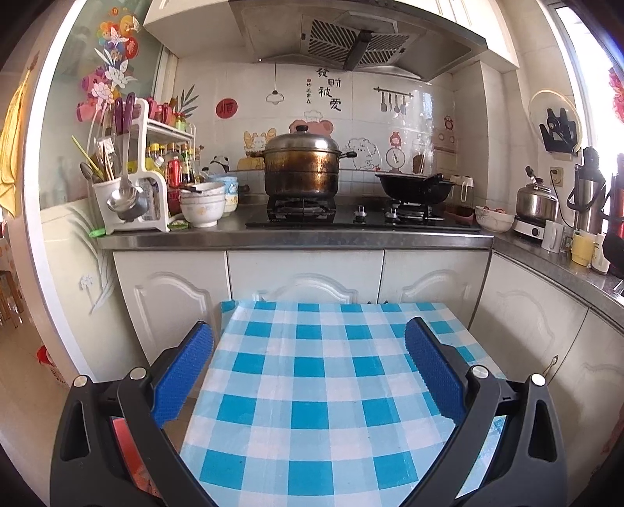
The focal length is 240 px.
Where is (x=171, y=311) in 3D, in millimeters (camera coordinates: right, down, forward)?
(-420, 174, 631)

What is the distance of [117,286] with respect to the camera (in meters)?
0.65

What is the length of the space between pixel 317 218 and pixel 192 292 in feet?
1.38

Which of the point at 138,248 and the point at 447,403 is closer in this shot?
the point at 447,403

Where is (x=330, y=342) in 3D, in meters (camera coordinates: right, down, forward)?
(0.047, 0.186, 0.484)

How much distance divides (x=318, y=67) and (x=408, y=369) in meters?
1.20

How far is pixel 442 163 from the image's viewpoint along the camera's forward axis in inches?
40.95

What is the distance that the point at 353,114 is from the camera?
95.2 cm

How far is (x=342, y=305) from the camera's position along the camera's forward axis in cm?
62.9

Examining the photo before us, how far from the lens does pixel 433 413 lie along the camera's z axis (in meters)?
0.29

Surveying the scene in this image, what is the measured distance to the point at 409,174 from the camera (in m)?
1.05

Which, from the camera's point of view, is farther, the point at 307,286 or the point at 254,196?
the point at 254,196

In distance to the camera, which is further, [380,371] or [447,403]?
[380,371]

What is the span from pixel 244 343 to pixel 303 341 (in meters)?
0.13

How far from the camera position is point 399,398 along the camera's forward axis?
1.090 feet

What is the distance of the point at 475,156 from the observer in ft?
2.87

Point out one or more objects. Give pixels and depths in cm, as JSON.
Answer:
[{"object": "black wok", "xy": [413, 187], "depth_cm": 72.7}, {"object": "grey steel countertop", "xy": [273, 238], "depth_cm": 55.5}, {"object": "tarnished lidded steel stockpot", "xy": [302, 166], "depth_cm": 67.7}, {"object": "blue-and-white checked cloth", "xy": [312, 390], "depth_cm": 35.7}]

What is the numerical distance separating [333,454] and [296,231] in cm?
45.6
